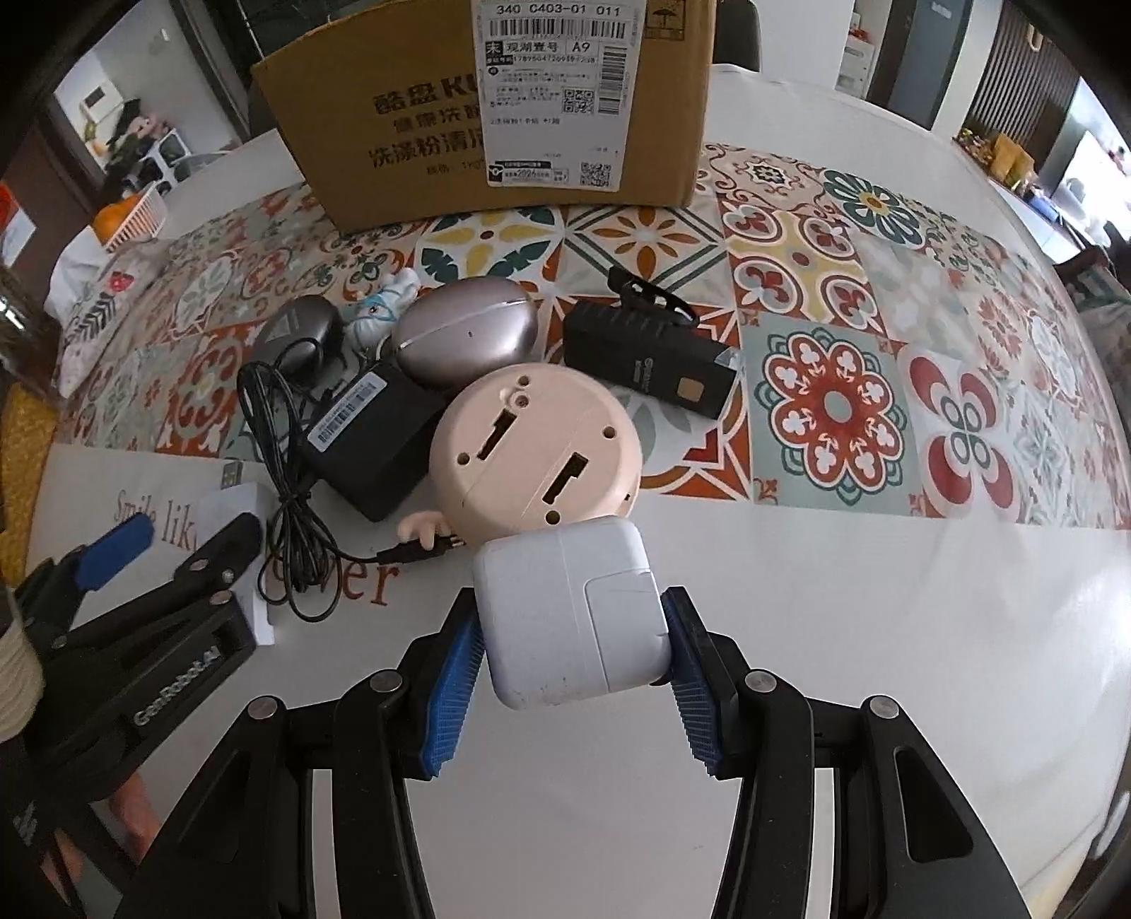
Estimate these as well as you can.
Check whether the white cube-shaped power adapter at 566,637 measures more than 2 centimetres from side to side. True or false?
True
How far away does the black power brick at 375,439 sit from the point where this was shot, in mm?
The black power brick at 375,439 is at a depth of 150 millimetres.
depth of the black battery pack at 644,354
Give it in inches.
The black battery pack at 644,354 has a depth from the camera of 6.3 inches.
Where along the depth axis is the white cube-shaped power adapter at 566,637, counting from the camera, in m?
The white cube-shaped power adapter at 566,637 lies at roughly 0.097 metres from the camera.
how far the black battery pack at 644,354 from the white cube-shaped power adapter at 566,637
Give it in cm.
Going straight from the black battery pack at 644,354 to the white cube-shaped power adapter at 566,637 covers 11.0 centimetres.
